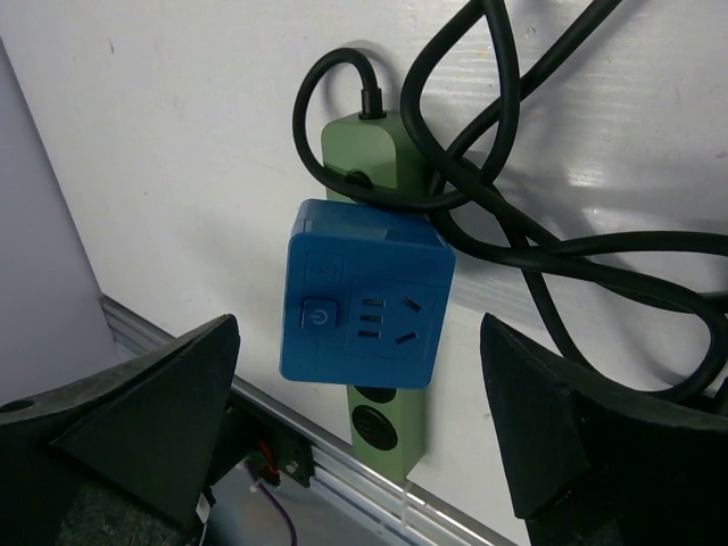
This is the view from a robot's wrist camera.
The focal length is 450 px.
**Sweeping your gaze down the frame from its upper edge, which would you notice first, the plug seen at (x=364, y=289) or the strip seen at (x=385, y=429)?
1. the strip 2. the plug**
2. the plug

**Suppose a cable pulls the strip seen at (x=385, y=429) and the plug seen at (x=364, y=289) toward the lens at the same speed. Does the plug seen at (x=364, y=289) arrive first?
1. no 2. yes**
2. yes

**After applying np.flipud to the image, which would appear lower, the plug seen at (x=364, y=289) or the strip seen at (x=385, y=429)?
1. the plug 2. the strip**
1. the plug

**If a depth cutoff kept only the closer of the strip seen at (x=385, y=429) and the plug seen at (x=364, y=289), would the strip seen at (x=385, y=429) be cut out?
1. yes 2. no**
1. yes

